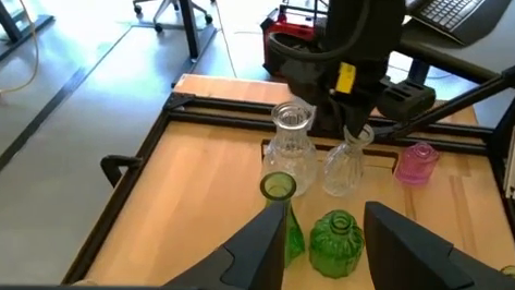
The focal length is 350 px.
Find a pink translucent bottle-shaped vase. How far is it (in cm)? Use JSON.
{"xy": [419, 155], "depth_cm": 65.7}
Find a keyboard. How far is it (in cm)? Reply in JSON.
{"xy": [463, 13], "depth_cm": 97.6}
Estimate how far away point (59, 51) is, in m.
2.517
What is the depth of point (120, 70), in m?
2.385
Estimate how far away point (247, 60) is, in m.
2.484
